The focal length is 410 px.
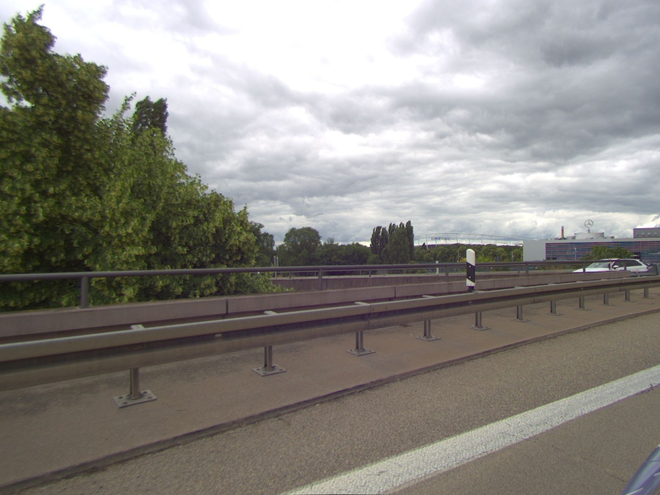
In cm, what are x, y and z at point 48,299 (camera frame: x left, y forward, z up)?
(472, 705, -84)

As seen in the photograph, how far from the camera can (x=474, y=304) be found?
6151mm

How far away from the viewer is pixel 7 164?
660cm

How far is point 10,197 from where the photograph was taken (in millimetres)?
6657

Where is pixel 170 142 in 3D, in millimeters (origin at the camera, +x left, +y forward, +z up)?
(3505, 9105, 2234)

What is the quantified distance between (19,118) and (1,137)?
0.79 meters

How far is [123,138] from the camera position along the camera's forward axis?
9399mm

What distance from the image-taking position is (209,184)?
883 centimetres

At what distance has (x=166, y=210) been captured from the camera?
27.4 feet

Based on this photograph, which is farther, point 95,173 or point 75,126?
point 95,173

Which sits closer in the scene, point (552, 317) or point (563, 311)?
point (552, 317)

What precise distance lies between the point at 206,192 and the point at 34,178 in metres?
3.24

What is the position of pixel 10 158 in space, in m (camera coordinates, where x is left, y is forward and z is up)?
(5.13, 6.72, 1.38)

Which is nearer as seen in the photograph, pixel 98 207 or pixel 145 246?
pixel 98 207

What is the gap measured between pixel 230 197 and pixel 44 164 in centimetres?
332

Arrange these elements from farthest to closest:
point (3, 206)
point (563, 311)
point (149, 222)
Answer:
1. point (563, 311)
2. point (149, 222)
3. point (3, 206)

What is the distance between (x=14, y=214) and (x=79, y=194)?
1188mm

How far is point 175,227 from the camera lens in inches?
330

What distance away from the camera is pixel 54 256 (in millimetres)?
6914

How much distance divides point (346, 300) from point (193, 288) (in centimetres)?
327

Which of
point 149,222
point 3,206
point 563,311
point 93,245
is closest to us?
point 3,206

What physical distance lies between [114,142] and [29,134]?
5.74ft

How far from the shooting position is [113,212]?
6604 mm
